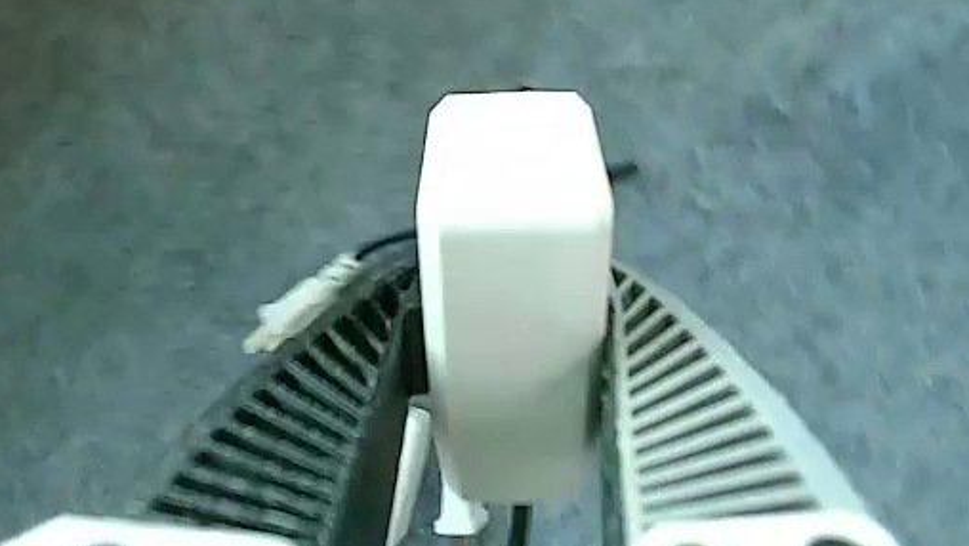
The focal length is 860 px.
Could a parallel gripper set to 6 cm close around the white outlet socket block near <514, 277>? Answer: Yes.
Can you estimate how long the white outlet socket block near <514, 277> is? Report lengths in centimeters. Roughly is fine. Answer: Approx. 6 cm.
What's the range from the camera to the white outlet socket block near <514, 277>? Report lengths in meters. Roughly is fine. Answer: Approx. 0.11 m.
